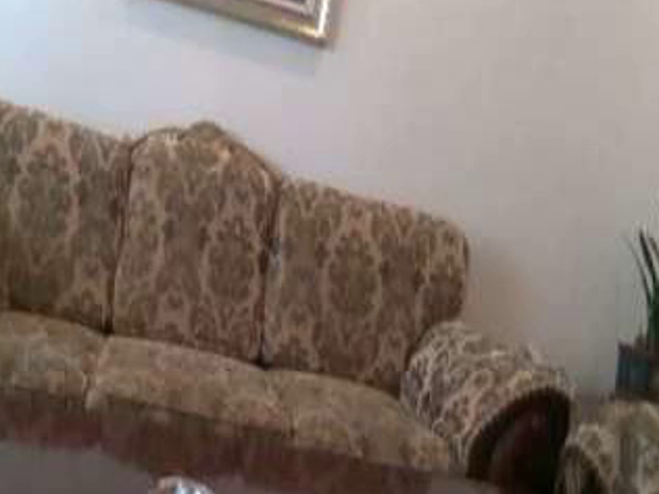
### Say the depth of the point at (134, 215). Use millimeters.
It's about 2351mm away.

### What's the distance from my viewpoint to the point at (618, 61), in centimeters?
It's about 308.7cm away.

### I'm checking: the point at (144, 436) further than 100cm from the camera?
yes

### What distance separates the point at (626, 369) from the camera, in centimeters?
Close to 297.4cm.

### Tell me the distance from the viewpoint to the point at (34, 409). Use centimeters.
129.2cm.

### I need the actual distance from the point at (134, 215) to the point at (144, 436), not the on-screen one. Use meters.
That's roughly 1.148m.

